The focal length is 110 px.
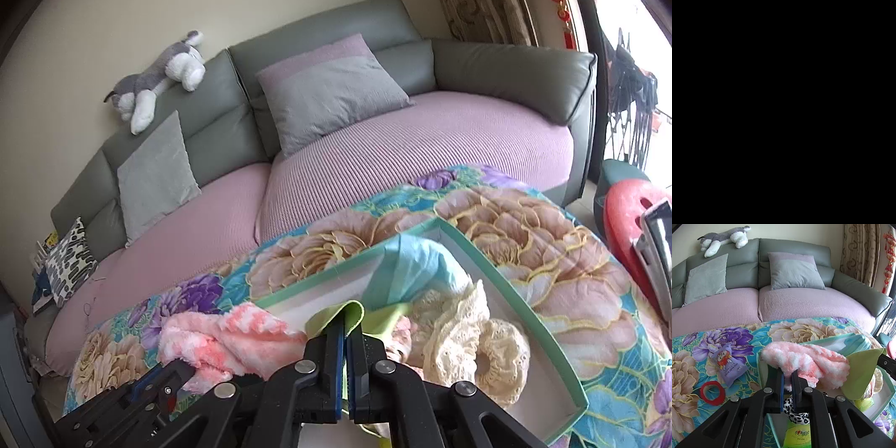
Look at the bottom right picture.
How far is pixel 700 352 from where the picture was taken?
23.7 centimetres

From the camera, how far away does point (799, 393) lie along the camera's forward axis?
0.074 metres

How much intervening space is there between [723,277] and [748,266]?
24.0 cm

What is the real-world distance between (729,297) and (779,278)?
343mm

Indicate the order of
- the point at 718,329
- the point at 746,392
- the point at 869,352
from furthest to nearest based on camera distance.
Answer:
the point at 718,329 > the point at 746,392 > the point at 869,352

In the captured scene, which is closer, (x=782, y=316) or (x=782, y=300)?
(x=782, y=316)

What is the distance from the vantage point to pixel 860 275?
0.792 meters

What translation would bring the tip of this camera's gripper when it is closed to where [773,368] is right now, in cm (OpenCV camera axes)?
(-1.5, -0.5, -0.9)

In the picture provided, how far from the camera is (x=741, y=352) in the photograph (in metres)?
0.252

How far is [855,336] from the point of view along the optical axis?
204mm

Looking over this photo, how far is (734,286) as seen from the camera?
72.3 cm

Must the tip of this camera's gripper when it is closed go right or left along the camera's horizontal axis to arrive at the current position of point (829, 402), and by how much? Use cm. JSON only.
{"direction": "right", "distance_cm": 3.4}

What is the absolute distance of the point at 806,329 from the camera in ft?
1.093

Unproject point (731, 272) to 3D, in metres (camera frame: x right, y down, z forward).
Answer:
(-0.428, -0.530, 0.679)

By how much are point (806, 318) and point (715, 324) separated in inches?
13.90

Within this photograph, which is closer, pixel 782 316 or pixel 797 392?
pixel 797 392

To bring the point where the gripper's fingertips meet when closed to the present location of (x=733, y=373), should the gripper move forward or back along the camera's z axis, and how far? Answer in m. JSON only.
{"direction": "forward", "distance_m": 0.063}

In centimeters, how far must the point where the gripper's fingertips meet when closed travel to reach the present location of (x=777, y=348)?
3.0

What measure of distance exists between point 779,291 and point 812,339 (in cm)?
43.0

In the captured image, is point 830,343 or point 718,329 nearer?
point 830,343

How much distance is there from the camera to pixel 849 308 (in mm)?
523

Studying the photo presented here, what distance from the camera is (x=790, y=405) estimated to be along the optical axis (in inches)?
4.86

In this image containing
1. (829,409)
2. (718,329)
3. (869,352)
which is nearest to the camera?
(829,409)

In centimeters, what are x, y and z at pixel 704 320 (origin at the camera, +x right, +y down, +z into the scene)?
(-34.8, -7.3, 36.5)

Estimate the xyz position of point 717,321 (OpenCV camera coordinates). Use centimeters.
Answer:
(-26.5, -6.1, 36.3)

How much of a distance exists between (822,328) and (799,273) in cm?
51.9

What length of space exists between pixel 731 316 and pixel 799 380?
40.0 centimetres
